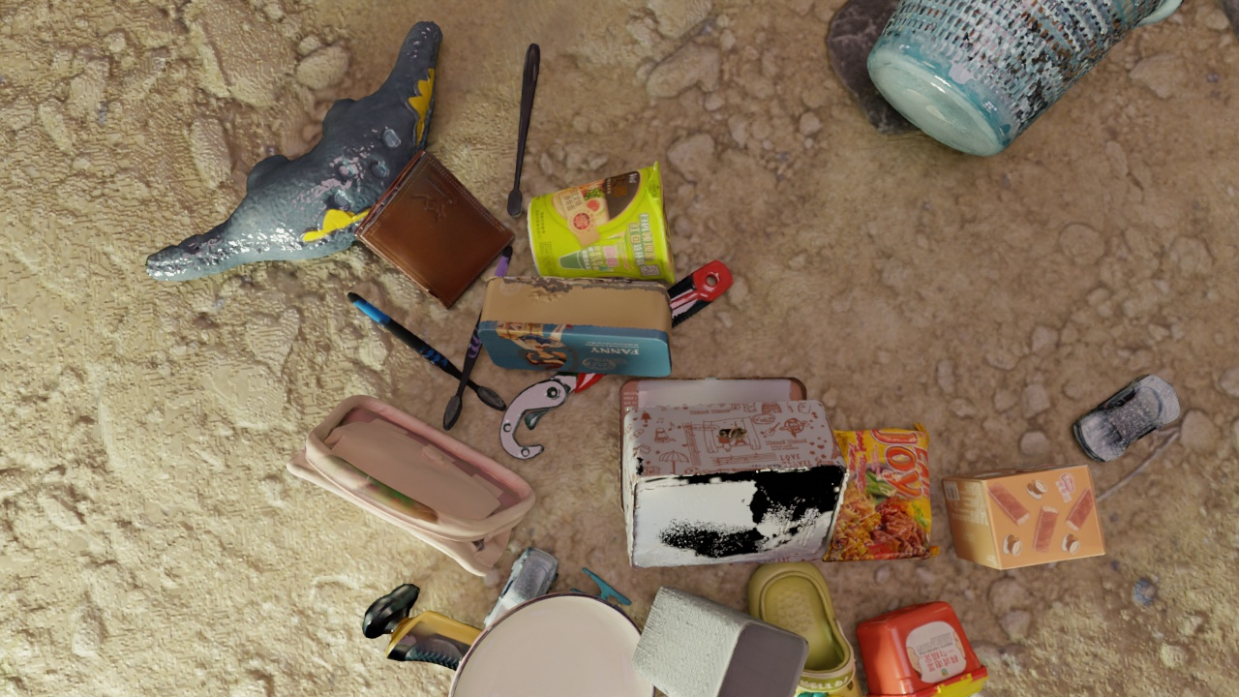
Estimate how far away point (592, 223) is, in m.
0.76
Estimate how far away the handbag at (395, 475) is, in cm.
71.8
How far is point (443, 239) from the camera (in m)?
0.80
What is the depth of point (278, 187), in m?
0.78
